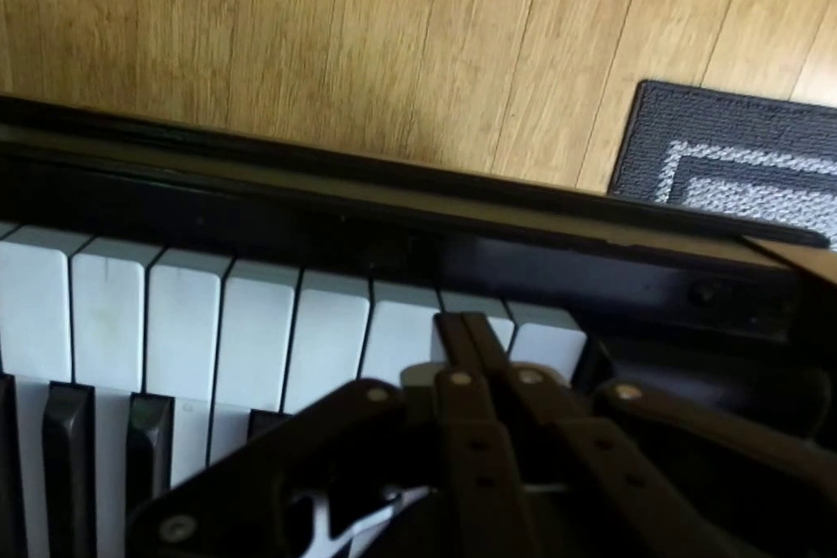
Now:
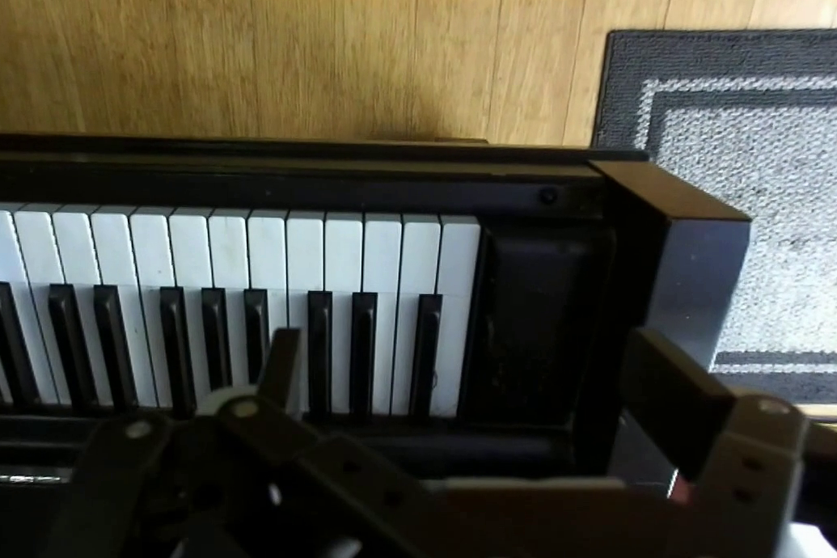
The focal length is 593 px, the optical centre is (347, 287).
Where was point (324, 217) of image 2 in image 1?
[299, 280]
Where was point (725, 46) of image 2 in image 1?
[764, 116]
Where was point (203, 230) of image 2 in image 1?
[60, 277]
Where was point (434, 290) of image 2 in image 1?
hidden
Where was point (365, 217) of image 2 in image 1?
[373, 290]
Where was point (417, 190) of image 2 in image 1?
[473, 252]
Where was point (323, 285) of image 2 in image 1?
[280, 403]
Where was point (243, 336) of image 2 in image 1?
[121, 475]
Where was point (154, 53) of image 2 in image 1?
[110, 25]
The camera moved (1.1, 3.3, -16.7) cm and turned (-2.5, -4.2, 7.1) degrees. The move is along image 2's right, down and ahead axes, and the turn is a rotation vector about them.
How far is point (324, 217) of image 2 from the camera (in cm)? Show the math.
Same point in image 1: (299, 280)
Lens distortion: small
Corrected for the turn = (299, 280) rotated by (2.5, 4.2, -7.1) degrees = (340, 258)
Shift in y = 258 - 217 = 41 px
Pixels from centre = 258 - 287 = -29 px
Depth = (focal length × move down - pixels from centre × move ahead) / shift = (593 × 3.3 - (-29) × (-16.7)) / 41 = (1956.9 - 484.3) / 41 = 1472.6 / 41 = 35.9 cm
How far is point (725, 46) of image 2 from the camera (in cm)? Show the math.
Same point in image 1: (764, 116)
Lens distortion: small
Corrected for the turn = (764, 116) rotated by (2.5, 4.2, -7.1) degrees = (812, 20)
Shift in x = 812 - 725 = 87 px
Pixels from centre = 812 - 347 = 465 px
Depth = (focal length × move right - pixels from centre × move ahead) / shift = (593 × 1.1 - 465 × (-16.7)) / 87 = (652.3 - (-7765.5)) / 87 = 8417.8 / 87 = 96.8 cm
